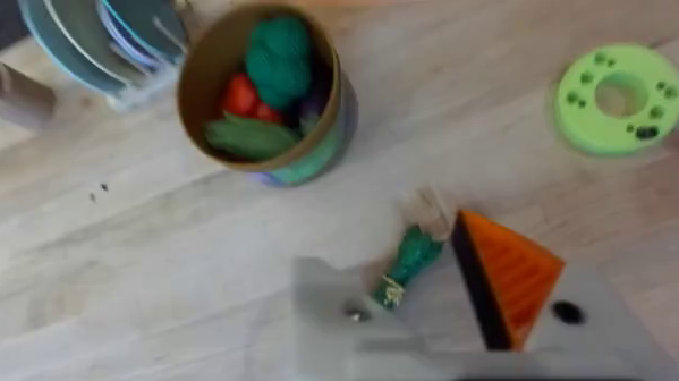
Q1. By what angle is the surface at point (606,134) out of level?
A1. ~8 deg

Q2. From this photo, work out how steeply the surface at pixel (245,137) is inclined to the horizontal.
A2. ~15 deg

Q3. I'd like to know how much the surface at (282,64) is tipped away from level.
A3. ~26 deg

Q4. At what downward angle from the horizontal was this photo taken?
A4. ~73 deg

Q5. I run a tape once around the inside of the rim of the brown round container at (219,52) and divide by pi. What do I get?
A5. ~0.134 m

